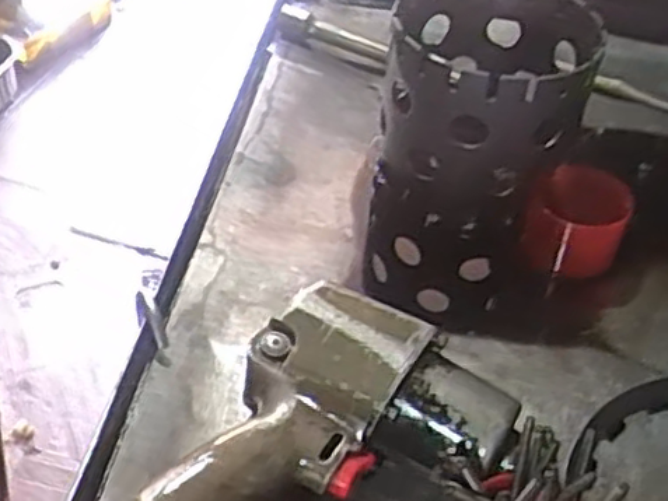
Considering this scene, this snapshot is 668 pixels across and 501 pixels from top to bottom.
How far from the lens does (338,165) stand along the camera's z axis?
66.5cm

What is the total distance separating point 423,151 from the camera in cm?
60.6

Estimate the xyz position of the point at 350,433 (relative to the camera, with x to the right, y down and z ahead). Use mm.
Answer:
(8, 91, 431)

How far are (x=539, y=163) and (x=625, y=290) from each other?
105mm

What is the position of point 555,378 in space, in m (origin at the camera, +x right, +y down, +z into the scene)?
(0.135, 0.078, 0.531)

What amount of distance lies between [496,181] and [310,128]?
0.158 m

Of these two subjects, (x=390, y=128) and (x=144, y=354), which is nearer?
(x=144, y=354)

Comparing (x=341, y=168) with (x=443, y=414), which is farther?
(x=341, y=168)

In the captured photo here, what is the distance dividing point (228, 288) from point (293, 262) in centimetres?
4.9

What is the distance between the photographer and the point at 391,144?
648 mm

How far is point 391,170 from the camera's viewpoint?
65.1 centimetres

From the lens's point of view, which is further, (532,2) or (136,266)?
(136,266)

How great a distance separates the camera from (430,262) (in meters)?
0.667

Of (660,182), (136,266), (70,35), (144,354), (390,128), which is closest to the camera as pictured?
(144,354)

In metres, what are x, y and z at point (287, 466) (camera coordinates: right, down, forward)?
(-0.022, 0.105, 0.420)

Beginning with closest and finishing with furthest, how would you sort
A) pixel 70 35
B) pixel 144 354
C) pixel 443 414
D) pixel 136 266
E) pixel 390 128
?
pixel 443 414 → pixel 144 354 → pixel 390 128 → pixel 136 266 → pixel 70 35

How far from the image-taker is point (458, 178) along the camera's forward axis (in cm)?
60.7

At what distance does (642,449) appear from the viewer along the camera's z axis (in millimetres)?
507

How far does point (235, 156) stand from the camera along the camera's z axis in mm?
627

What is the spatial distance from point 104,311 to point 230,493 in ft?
4.383

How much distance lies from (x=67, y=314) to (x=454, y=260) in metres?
1.192

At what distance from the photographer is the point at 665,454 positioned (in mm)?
508
